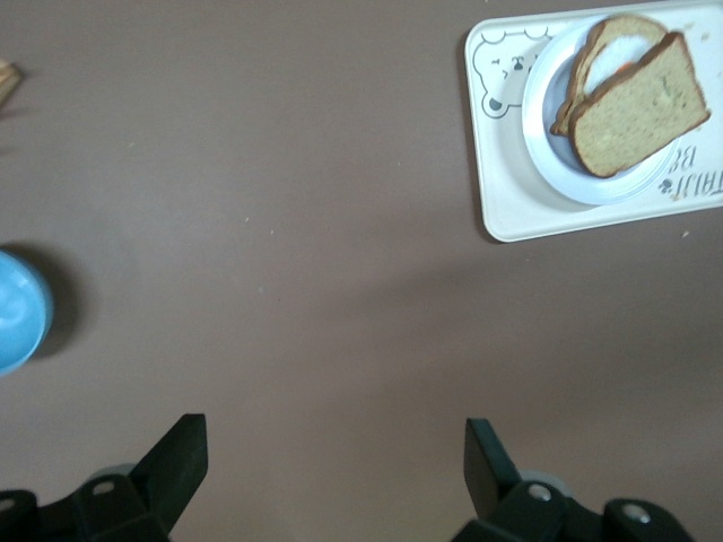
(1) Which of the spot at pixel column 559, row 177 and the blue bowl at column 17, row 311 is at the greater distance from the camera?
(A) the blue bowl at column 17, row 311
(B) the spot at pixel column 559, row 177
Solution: (B) the spot at pixel column 559, row 177
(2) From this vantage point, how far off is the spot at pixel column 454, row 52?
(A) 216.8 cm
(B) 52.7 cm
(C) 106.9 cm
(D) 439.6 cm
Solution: (B) 52.7 cm
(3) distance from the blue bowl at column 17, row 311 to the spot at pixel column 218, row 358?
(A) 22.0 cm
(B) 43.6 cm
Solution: (A) 22.0 cm
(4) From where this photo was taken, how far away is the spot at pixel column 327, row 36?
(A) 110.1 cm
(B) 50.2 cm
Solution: (B) 50.2 cm
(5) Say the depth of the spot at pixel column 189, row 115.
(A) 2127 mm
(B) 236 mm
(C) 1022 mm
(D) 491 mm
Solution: (D) 491 mm
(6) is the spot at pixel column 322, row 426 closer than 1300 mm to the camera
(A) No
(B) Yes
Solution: (B) Yes
